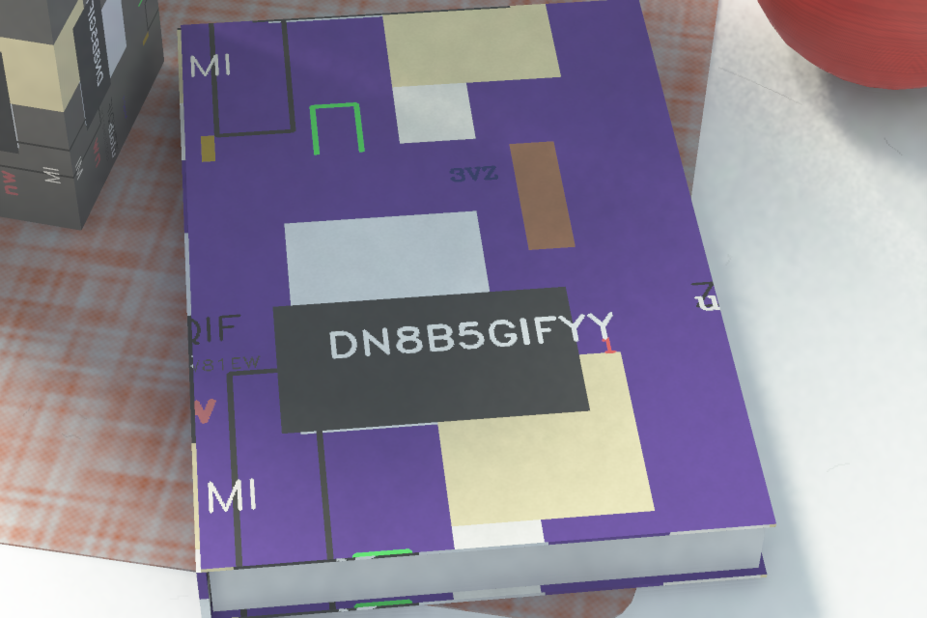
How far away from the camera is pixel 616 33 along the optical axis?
58.3cm

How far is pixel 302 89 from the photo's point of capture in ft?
1.857

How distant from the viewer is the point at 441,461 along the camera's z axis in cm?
48.2

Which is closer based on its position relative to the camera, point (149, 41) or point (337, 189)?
point (337, 189)

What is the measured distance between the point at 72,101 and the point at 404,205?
0.082m

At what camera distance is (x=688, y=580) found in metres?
0.483

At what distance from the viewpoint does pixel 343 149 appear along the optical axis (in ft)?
1.807

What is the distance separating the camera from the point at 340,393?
1.625 feet

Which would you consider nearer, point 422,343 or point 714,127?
point 422,343

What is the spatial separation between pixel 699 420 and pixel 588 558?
0.041 metres

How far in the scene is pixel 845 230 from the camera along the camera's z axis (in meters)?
0.561

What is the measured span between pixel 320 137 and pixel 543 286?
74mm

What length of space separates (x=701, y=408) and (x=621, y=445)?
0.069 ft

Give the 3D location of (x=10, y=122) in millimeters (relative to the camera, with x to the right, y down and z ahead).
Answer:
(-108, -44, 533)

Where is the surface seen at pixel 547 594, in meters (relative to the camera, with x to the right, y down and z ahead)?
(0.018, 0.061, 0.481)

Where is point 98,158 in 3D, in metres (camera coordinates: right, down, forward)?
(-0.091, -0.037, 0.558)

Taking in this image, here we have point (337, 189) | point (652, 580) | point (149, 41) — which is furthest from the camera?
point (149, 41)

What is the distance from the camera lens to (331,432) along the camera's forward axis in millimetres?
487

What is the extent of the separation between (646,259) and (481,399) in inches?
2.32

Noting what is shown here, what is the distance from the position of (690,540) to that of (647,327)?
0.057 meters

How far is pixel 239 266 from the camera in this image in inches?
20.56

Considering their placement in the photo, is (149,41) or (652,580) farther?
(149,41)

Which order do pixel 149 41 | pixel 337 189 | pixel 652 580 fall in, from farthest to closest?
1. pixel 149 41
2. pixel 337 189
3. pixel 652 580
